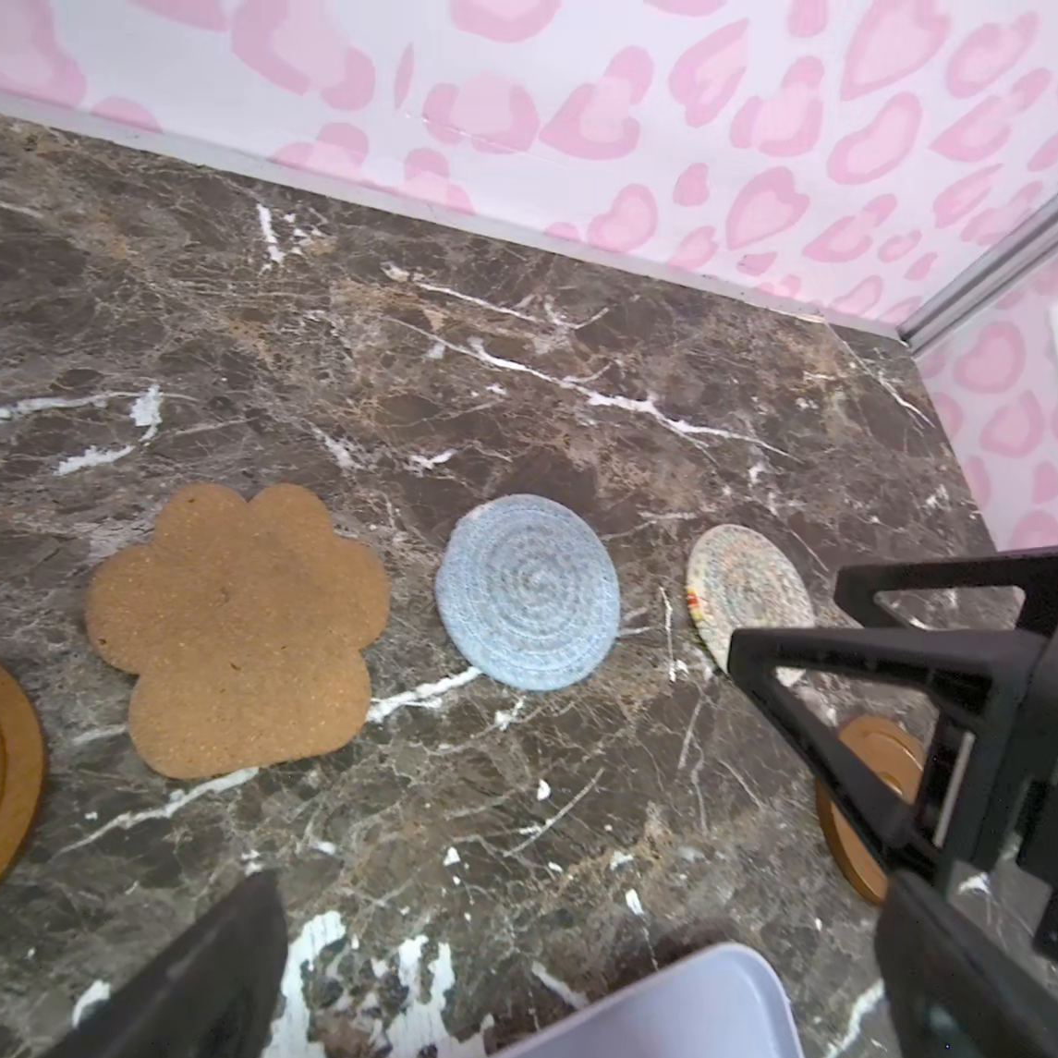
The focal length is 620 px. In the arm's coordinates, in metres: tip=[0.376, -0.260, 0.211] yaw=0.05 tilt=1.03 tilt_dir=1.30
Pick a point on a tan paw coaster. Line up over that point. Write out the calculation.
Tan paw coaster: pixel (238, 614)
Spot straight below the gripper: (341, 911)
Gap right in the picture ≈ -0.061 m
Gap up in the picture ≈ 0.107 m
Picture right, in the arm's axes = (cos(yaw), sin(yaw)) = (cos(0.05), sin(0.05)) = (0.999, 0.050)
Picture up, in the arm's axes = (-sin(yaw), cos(yaw)) = (-0.050, 0.999)
Move = gap right × picture right + gap up × picture up = -0.061 × (0.999, 0.050) + 0.107 × (-0.050, 0.999) = (-0.066, 0.104) m
Goal = tip + move = (0.376, -0.260) + (-0.066, 0.104) = (0.310, -0.156) m
Length of the move = √((-0.066)² + 0.104²) = 0.123 m
Already lined up (within 0.02 m)? 0.123 ≥ 0.02, so no
